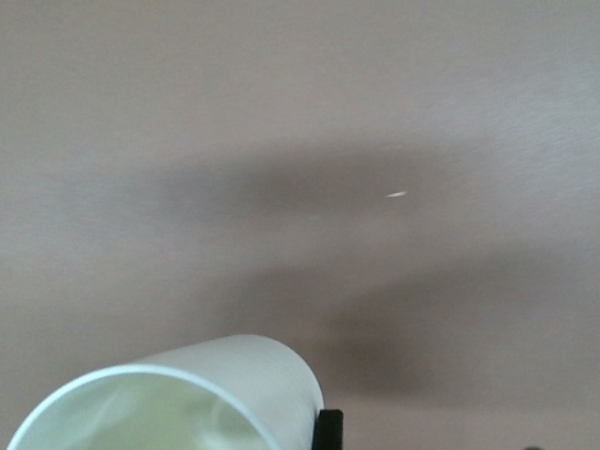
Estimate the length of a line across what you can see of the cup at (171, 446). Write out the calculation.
Real size ≈ 7.6 cm
Edge pixels: (8, 448), (310, 445)
Apparent size = √((310 - 8)² + (448 - 445)²) = 302 px
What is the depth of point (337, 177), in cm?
22.8
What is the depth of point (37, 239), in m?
0.259
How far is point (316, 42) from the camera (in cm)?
22.0
